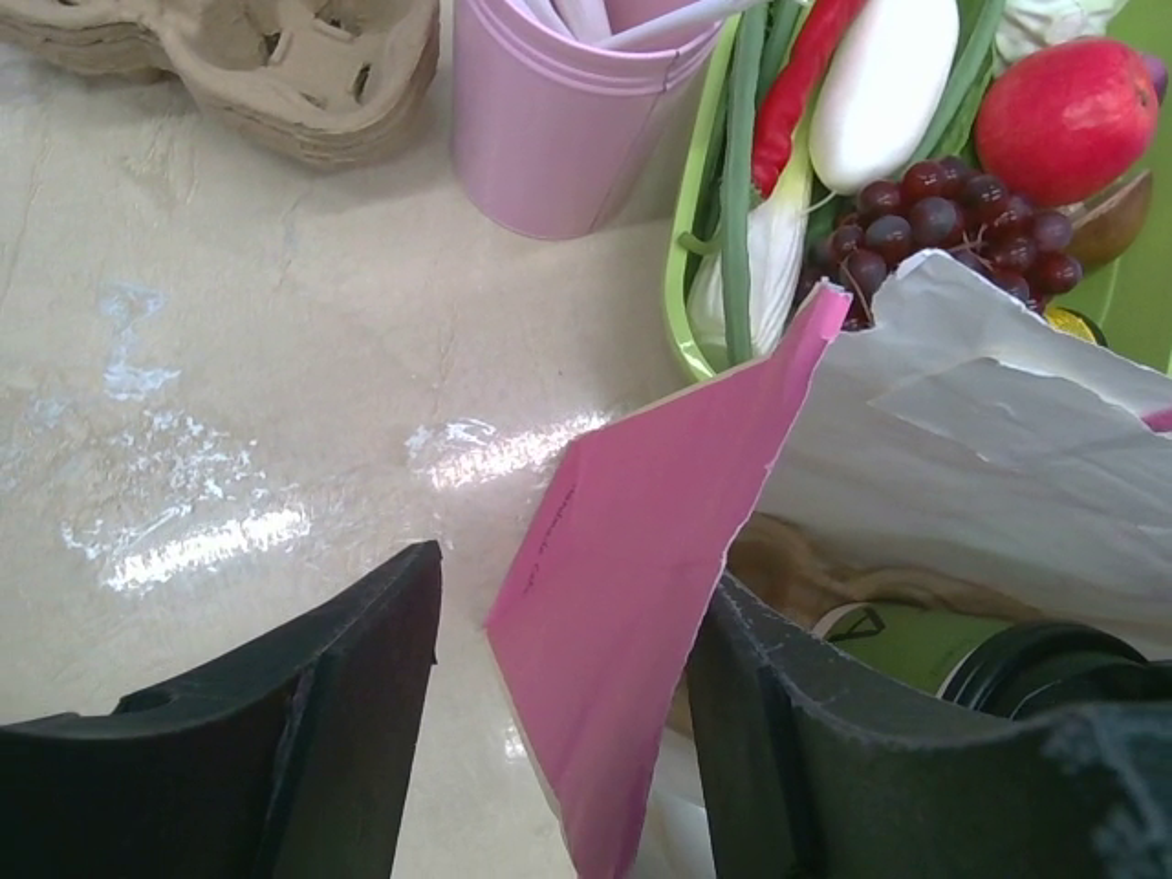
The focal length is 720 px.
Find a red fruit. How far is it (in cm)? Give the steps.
Location: (1072, 119)
Edges: (1037, 54), (1098, 191)
Size in pixels = sqrt((1098 - 1037)^2 + (191 - 54)^2) = 150 px
Real size ≈ 7.5 cm
Depth = focal length * real size / size in pixels = 720 * 7.5 / 150 = 36.0 cm
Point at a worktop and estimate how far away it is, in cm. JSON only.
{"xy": [238, 403], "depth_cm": 34.7}
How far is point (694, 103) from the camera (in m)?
0.378
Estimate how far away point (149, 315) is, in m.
0.343
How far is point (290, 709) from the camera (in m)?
0.075
